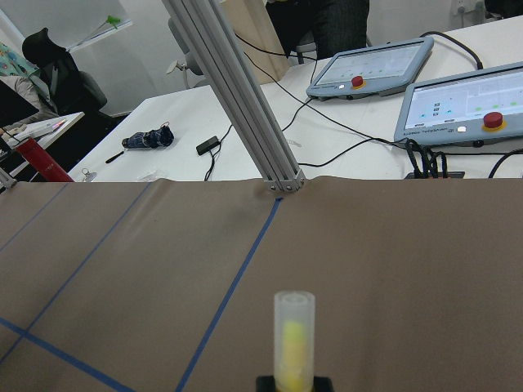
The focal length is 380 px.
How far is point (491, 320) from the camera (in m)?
0.37
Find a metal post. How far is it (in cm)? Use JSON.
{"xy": [206, 32], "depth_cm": 48.7}
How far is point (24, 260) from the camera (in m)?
0.91
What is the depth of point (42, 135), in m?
2.13
